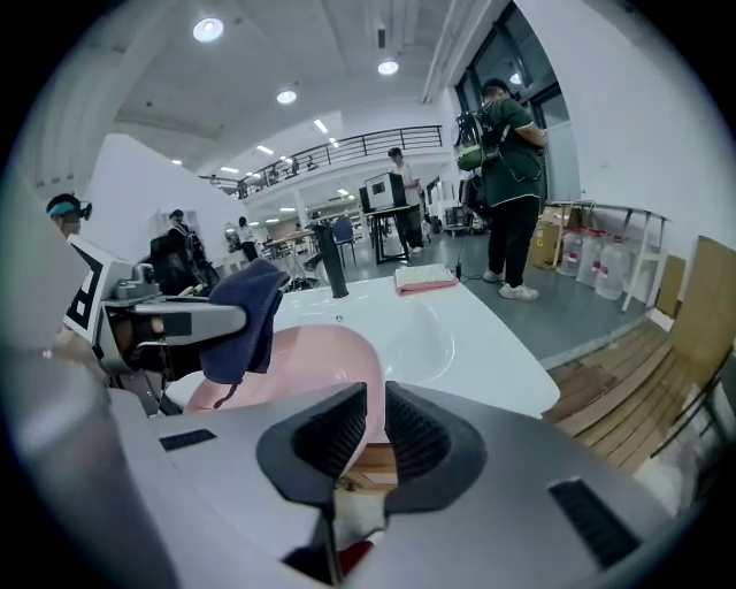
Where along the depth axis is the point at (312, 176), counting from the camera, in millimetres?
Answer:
about 4572 mm
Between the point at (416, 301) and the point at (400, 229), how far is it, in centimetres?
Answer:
about 255.6 cm
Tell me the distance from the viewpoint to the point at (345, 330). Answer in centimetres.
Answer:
about 25.5 cm
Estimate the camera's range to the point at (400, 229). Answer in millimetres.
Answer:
about 2644 mm
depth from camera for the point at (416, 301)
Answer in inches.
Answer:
about 14.5 in
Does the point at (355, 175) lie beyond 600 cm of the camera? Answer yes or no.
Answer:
no
